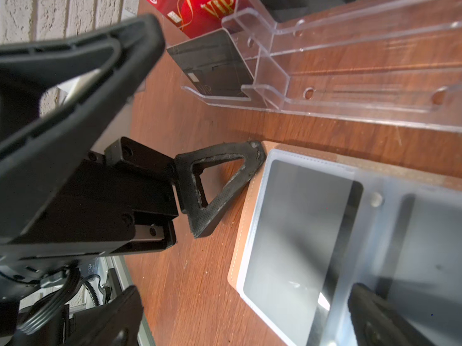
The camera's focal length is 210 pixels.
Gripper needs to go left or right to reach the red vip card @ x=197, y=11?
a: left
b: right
a
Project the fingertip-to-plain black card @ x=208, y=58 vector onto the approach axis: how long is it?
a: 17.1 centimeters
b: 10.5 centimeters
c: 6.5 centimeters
b
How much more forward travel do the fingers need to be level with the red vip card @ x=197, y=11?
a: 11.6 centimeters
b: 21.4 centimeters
a
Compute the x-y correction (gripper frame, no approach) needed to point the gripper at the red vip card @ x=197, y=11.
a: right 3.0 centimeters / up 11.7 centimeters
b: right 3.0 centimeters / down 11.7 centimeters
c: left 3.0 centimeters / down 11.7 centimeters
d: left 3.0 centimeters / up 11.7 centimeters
d
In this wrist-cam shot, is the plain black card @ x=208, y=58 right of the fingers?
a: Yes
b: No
b
